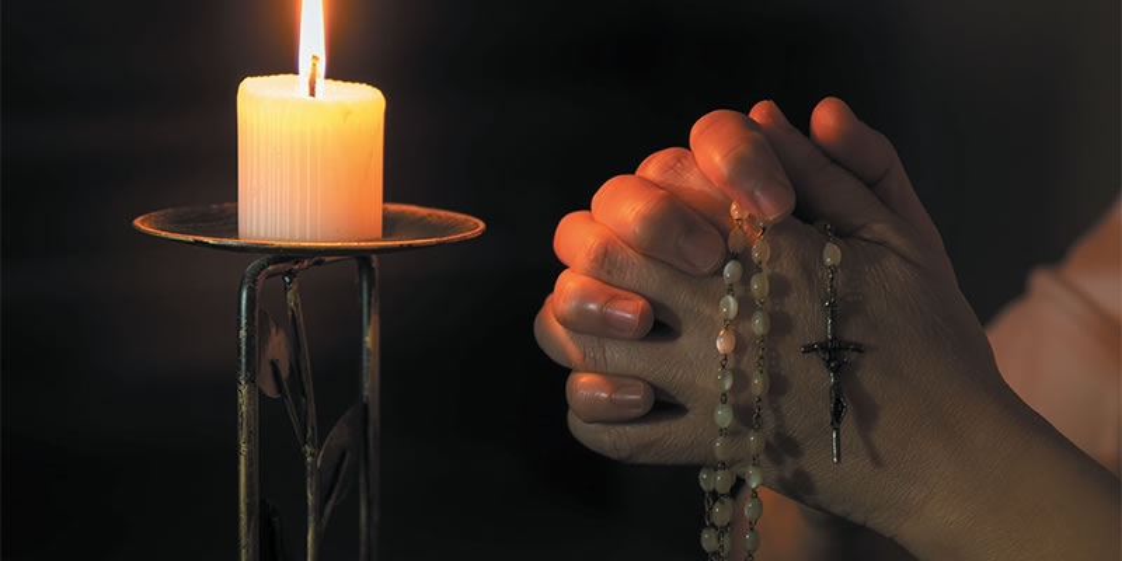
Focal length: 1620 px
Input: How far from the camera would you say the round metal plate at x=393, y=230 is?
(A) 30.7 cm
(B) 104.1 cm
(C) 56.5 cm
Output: C
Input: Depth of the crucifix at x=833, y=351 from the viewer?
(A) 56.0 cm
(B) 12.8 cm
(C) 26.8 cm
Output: A
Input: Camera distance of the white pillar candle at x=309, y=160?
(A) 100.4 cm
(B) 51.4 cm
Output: B
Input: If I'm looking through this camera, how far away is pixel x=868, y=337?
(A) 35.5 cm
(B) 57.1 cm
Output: B
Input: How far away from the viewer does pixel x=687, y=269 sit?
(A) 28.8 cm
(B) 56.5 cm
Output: B
